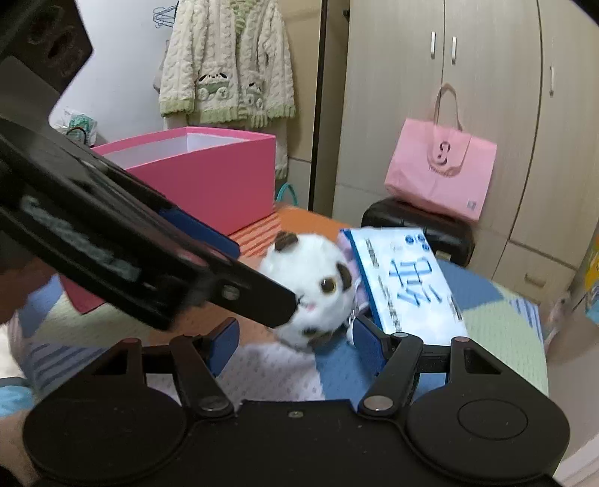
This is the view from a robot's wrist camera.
Question: Report the depth difference of point (x=312, y=97) with respect to the tissue pack at (x=403, y=284).
A) 368.6 centimetres
B) 86.5 centimetres
C) 178.6 centimetres
Answer: B

Question: Say the depth of point (x=172, y=317).
A) 3.3 centimetres
B) 6.1 centimetres
C) 1.8 centimetres
D) 0.9 centimetres
Answer: B

Question: which of point (x=403, y=286) and point (x=207, y=386) does the camera see from farther away
A) point (x=403, y=286)
B) point (x=207, y=386)
Answer: A

Question: Which is nearer to the camera, would you say: point (x=417, y=39) or point (x=394, y=271)?
A) point (x=394, y=271)
B) point (x=417, y=39)
Answer: A

